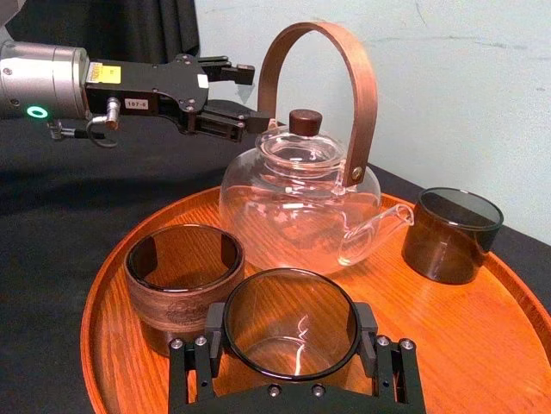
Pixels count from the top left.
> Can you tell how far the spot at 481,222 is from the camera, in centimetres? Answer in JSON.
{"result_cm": 28.5}
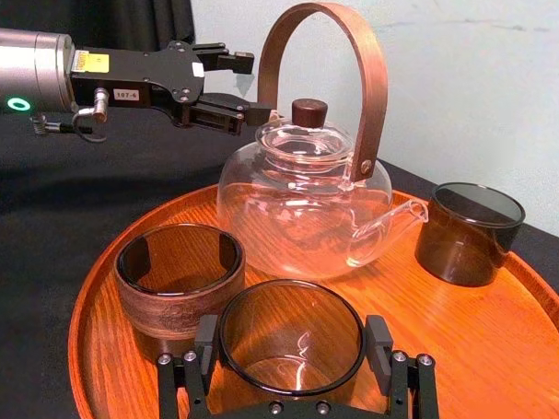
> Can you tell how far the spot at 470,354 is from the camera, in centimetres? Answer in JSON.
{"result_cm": 22.7}
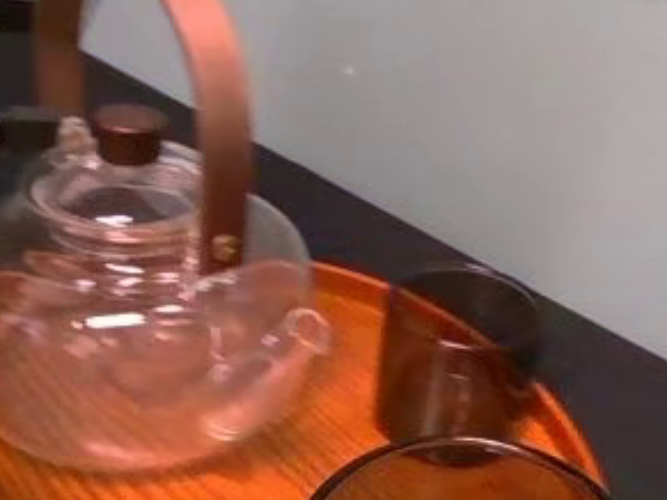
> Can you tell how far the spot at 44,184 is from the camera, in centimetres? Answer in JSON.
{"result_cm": 34.8}
